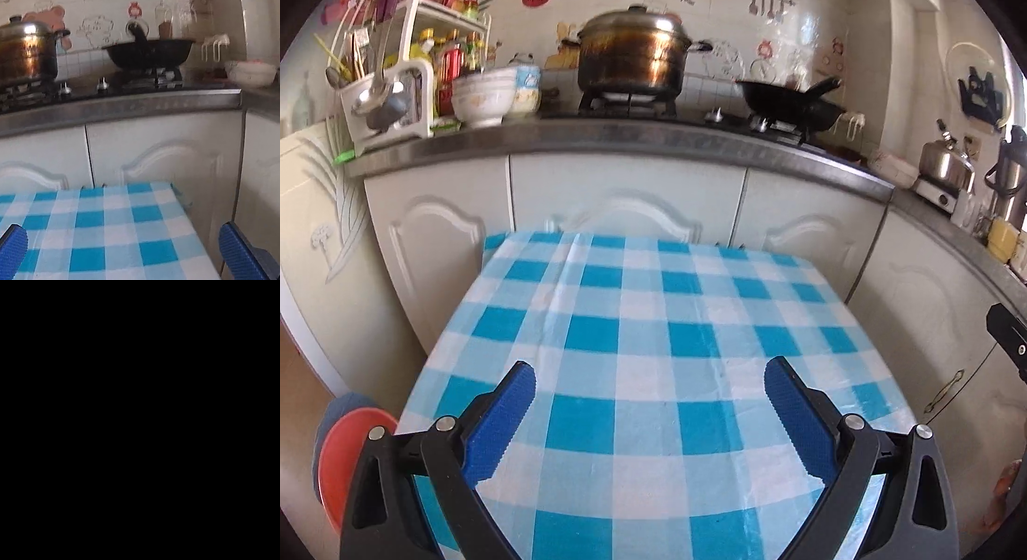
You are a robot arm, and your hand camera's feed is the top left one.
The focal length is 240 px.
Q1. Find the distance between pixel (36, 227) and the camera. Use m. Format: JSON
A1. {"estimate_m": 0.409}

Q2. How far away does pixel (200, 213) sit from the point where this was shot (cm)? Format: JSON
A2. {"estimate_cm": 66.2}

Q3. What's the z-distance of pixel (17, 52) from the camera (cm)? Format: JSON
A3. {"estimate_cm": 59.1}

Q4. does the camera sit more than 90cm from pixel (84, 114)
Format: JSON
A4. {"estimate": false}

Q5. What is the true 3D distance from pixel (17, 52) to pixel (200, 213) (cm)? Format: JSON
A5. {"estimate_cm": 71.6}

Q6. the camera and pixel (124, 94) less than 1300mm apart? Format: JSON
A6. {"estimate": true}

